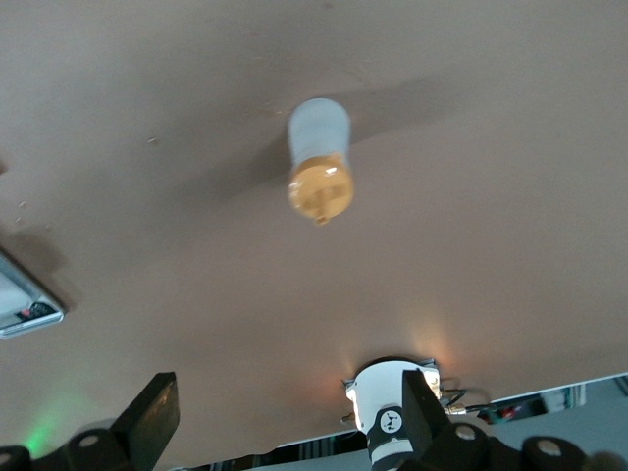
**Question:** How far from the camera would you say pixel (229, 43) is? In inches, please.
**Answer:** Pixel (229, 43) sits about 15.7 in away.

**Question:** Please tell me whether the orange cap located at (321, 189) or pixel (537, 163) is farther from the camera.
**Answer:** I think pixel (537, 163).

**Question:** camera to pixel (572, 265) distance pls
In inches, please.
**Answer:** It's about 23.1 in away.

**Question:** please estimate depth for pixel (527, 456)
In inches, please.
**Answer:** Around 3.7 in.

**Question:** How far is pixel (136, 383) from me, looking through this camera? In inches, please.
**Answer:** Pixel (136, 383) sits about 30.5 in away.

**Question:** how far the orange cap located at (321, 189) from pixel (572, 265)
In inches, please.
**Answer:** About 19.0 in.

